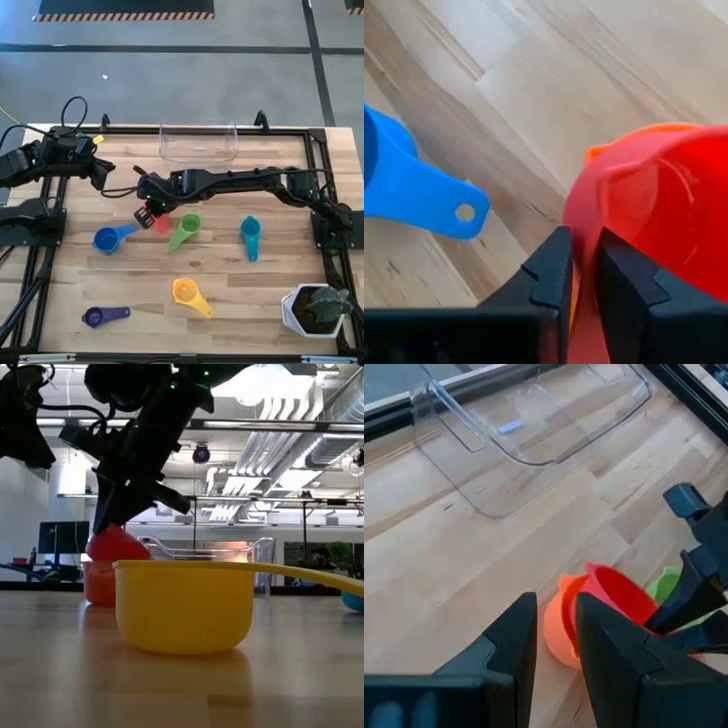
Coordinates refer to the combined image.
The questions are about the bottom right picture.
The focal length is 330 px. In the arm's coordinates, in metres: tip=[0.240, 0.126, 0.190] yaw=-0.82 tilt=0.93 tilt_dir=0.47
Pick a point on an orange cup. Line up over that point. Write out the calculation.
Orange cup: pixel (558, 632)
Where the gripper would land: (457, 689)
Error right in the image: about 0.074 m
Error up in the image: about 0.044 m
Image right, in the arm's axes = (cos(yaw), sin(yaw)) = (cos(-0.82), sin(-0.82)) = (0.682, -0.731)
Image up, in the arm's axes = (-sin(yaw), cos(yaw)) = (0.731, 0.682)
Move = error right * image right + error up * image up = 0.074 * (0.682, -0.731) + 0.044 * (0.731, 0.682) = (0.083, -0.024) m
Goal = tip + move = (0.240, 0.126) + (0.083, -0.024) = (0.323, 0.102) m
Distance to move = sqrt(0.083^2 + (-0.024)^2) = 0.086 m
Lined up before the move (within 0.02 m)? 0.086 >= 0.02, so no
